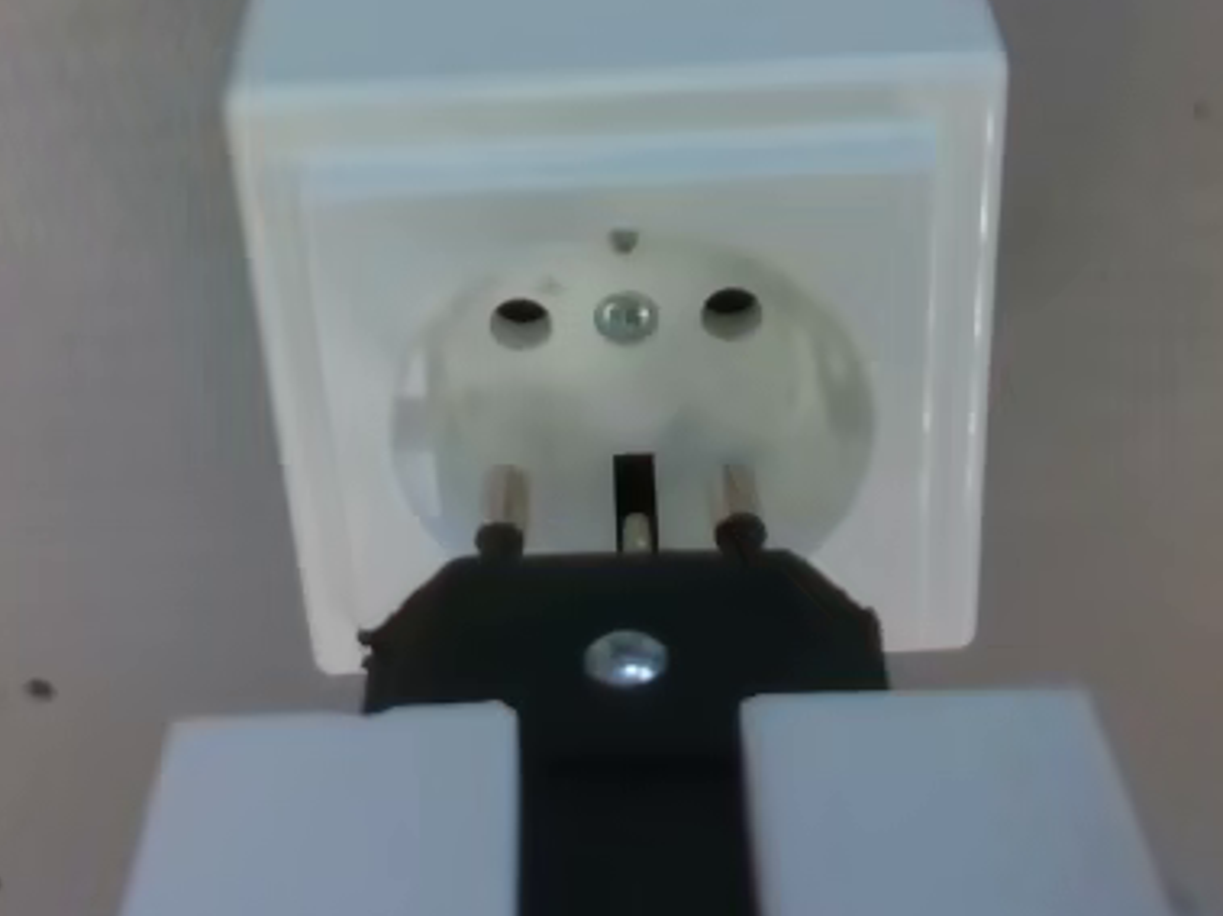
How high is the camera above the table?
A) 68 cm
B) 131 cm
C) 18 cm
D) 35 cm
C
